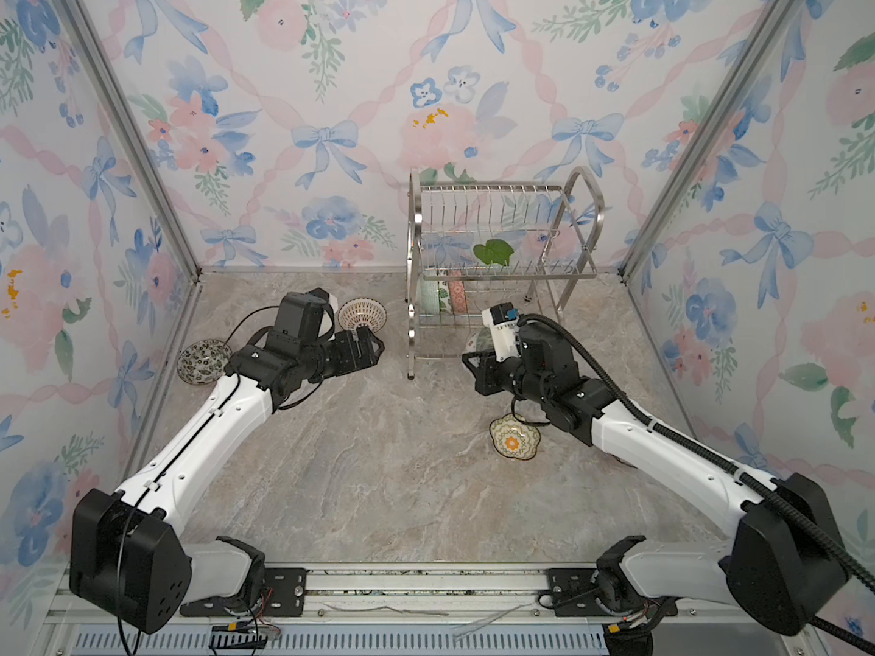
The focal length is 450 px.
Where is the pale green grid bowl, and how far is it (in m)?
(427, 288), 1.018 m
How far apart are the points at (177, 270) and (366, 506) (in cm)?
79.3
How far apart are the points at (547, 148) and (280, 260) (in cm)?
72.1
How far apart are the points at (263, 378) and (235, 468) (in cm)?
43.1
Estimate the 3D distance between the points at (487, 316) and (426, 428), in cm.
31.4
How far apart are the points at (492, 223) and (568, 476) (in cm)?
62.3
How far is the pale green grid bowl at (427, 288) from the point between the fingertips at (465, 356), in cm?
23.2
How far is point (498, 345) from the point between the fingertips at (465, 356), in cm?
10.6
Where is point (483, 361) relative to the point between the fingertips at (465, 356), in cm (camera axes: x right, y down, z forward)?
1.0, -0.2, -11.0
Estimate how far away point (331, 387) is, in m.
1.001
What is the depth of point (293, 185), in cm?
107.2
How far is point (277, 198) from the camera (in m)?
1.102
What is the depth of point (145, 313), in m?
1.045
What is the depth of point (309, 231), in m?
1.177
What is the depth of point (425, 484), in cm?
87.2
